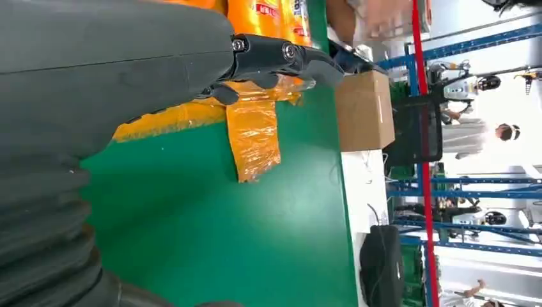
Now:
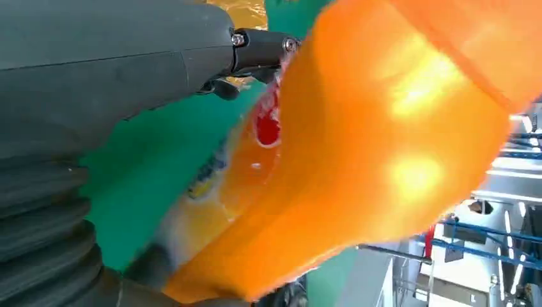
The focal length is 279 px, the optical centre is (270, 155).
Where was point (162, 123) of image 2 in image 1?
[177, 213]
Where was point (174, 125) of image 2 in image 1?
[188, 215]
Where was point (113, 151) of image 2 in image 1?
[126, 240]
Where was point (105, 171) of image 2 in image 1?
[114, 262]
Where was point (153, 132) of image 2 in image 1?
[167, 222]
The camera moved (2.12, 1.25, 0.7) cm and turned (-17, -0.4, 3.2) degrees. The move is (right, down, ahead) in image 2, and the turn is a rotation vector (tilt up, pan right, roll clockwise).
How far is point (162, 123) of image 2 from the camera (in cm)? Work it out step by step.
In image 1: (177, 213)
Lens distortion: small
Corrected for the turn = (177, 213) rotated by (17, 0.4, -3.2) degrees = (182, 134)
Disparity in x = 182 − 162 = 20 px
Pixels from centre = 182 − 270 = -88 px
Depth = (focal length × move right − pixels from centre × move ahead) / disparity = (279 × 2.12 − (-88) × 0.7) / 20 = (591.48 − (-61.6)) / 20 = 653.08 / 20 = 32.7 cm
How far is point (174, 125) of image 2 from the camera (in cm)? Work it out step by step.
In image 1: (188, 215)
Lens distortion: small
Corrected for the turn = (188, 215) rotated by (17, 0.4, -3.2) degrees = (193, 136)
Disparity in x = 193 − 174 = 19 px
Pixels from centre = 193 − 270 = -77 px
Depth = (focal length × move right − pixels from centre × move ahead) / disparity = (279 × 2.12 − (-77) × 0.7) / 19 = (591.48 − (-53.9)) / 19 = 645.38 / 19 = 34.0 cm
